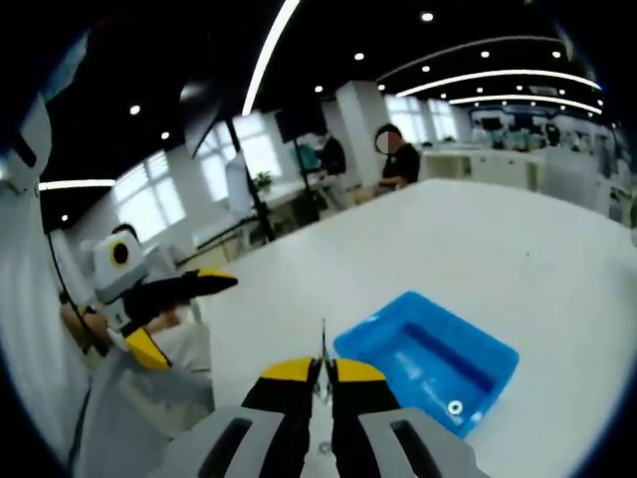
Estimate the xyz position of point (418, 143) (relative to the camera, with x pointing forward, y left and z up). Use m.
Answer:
(4.319, -2.417, 2.760)

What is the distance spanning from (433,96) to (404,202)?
19.171ft

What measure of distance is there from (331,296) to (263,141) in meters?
3.994

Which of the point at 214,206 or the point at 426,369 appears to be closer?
the point at 426,369

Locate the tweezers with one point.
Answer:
[323,345]

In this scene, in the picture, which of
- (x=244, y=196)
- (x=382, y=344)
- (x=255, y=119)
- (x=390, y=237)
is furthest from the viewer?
(x=255, y=119)

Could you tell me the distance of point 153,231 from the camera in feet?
10.039

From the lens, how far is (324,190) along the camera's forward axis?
2301 millimetres

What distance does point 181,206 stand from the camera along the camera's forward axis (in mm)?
3176

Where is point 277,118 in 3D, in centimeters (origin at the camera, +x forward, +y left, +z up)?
(162.2, 40.6, 126.4)

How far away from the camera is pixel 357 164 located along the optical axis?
381.4 cm

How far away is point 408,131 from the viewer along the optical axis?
162.66 inches

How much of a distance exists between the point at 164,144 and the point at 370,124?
3803 millimetres

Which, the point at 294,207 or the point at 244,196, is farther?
the point at 294,207

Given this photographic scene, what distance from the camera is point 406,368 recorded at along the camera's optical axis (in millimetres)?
206

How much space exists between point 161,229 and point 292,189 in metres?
2.837

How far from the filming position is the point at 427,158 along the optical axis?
8.386 ft

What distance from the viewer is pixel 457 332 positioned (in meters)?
0.186

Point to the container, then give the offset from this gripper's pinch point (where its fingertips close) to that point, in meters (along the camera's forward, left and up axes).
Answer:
(427, 356), offset (0.085, -0.124, -0.060)
